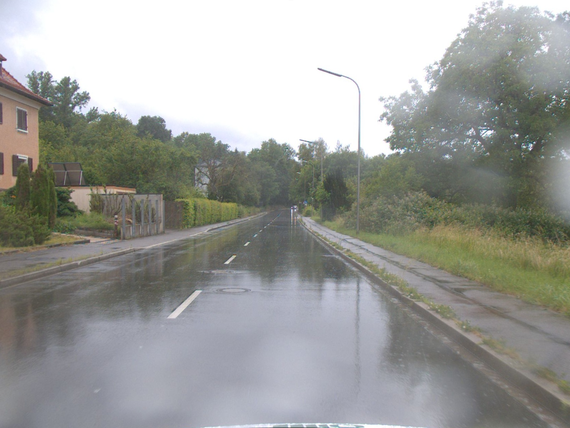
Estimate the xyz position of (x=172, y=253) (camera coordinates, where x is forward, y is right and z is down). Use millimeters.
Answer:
(44454, -8651, 2880)

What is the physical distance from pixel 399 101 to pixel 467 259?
89.8ft

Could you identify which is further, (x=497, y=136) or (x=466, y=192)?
(x=466, y=192)

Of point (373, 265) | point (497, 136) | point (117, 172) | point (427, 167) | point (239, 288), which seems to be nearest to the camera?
point (239, 288)

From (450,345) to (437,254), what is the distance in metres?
9.34

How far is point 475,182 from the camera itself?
3527cm

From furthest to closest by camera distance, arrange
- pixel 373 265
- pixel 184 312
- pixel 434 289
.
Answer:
1. pixel 373 265
2. pixel 434 289
3. pixel 184 312

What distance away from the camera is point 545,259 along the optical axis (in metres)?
12.8

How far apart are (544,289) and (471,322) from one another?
8.45ft

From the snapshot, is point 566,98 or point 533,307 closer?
point 533,307

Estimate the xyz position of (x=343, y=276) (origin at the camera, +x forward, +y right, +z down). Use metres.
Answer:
(59.02, 5.99, 6.06)

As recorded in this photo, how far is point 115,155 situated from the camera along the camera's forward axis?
4541 cm

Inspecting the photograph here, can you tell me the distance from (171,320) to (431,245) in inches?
507

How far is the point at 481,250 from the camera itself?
1619 cm

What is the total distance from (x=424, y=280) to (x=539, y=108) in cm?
2614

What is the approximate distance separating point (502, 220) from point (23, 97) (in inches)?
1215

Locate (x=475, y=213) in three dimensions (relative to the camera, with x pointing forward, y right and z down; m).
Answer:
(31.20, 10.33, -0.01)

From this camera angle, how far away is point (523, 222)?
105ft

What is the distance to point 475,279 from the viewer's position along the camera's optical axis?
1189 centimetres

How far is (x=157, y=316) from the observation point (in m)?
8.29

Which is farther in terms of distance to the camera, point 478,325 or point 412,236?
point 412,236

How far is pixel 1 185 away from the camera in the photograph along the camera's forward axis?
35.8 metres

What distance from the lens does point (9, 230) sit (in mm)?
18424
